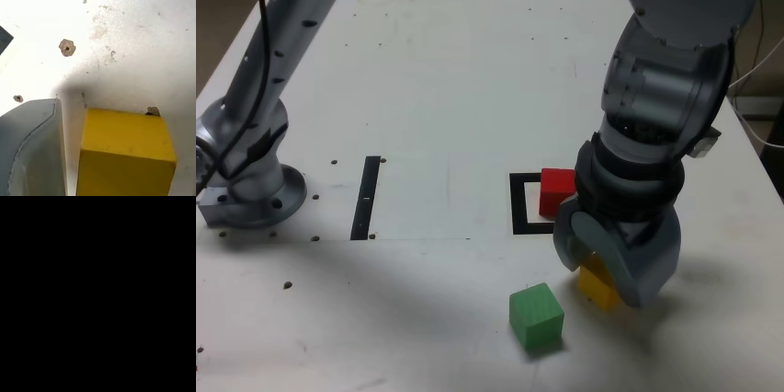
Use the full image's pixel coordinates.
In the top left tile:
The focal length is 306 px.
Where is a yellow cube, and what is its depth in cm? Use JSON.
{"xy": [124, 165], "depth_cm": 12.5}
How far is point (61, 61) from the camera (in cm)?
15.1
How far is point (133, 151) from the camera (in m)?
0.126
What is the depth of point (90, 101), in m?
0.159
